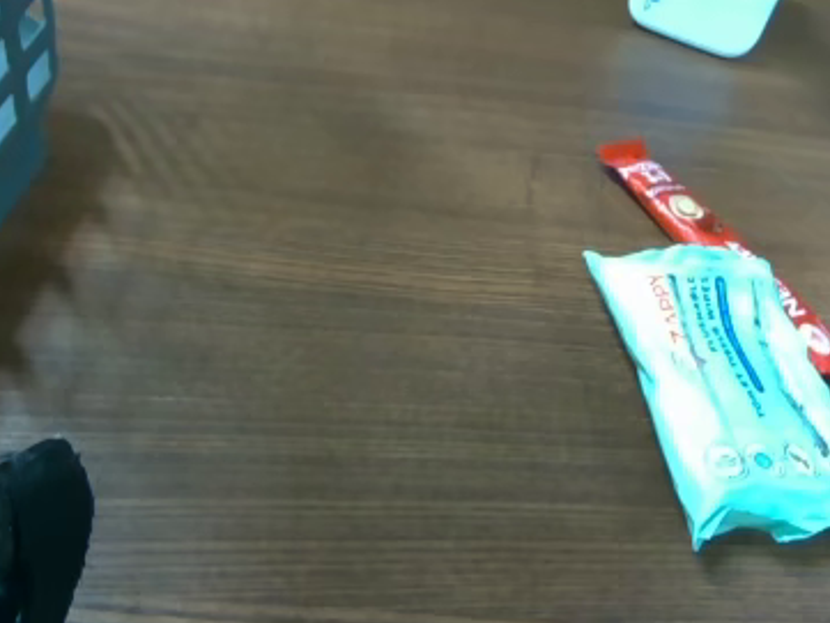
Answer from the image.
The separation between the fingertips and the red stick pack measures 28 cm.
Seen from the wrist camera, the pale blue packet is offset from the fingertips by 10 cm to the right.
Depth-wise, along the approach, the pale blue packet lies in front of the fingers by 12 cm.
